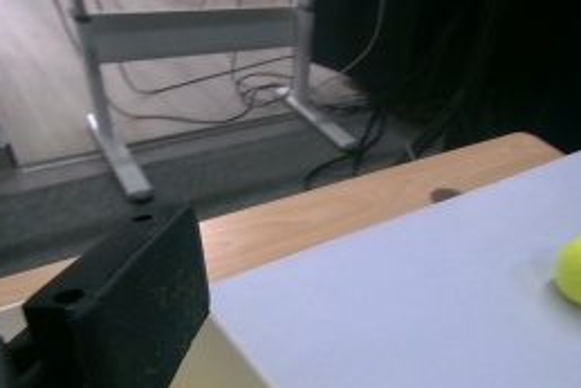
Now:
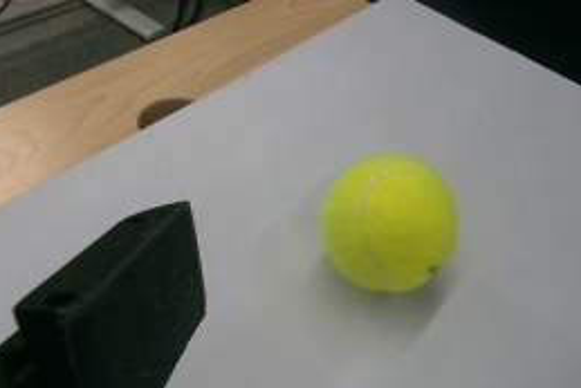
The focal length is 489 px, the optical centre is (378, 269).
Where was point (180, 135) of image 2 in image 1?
[464, 208]
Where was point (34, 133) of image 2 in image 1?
[379, 193]
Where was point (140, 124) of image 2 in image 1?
[433, 200]
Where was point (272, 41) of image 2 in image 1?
[502, 166]
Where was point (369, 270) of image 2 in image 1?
out of view
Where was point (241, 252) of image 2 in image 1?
[502, 271]
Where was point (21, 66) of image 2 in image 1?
[250, 152]
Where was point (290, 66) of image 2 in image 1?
[520, 182]
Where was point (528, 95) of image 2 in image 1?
out of view
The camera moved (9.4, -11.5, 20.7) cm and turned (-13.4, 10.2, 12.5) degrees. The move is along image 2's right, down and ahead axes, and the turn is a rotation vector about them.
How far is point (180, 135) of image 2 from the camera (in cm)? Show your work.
Match in image 1: (464, 208)
Lens distortion: small
Without the rotation = (464, 208) rotated by (13.4, -10.2, -12.5) degrees = (350, 80)
Parallax in x = 350 - 180 = 170 px
Pixels from centre = 350 - 378 = -28 px
Depth = (focal length * move right - pixels from centre * move ahead) / parallax = (489 * 9.4 - (-28) * 20.7) / 170 = (4596.6 - (-579.6)) / 170 = 5176.2 / 170 = 30.4 cm
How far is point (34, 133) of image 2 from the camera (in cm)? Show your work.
Match in image 1: (379, 193)
Lens distortion: small
Without the rotation = (379, 193) rotated by (13.4, -10.2, -12.5) degrees = (257, 79)
Parallax in x = 257 - 34 = 223 px
Pixels from centre = 257 - 378 = -121 px
Depth = (focal length * move right - pixels from centre * move ahead) / parallax = (489 * 9.4 - (-121) * 20.7) / 223 = (4596.6 - (-2504.7)) / 223 = 7101.3 / 223 = 31.8 cm
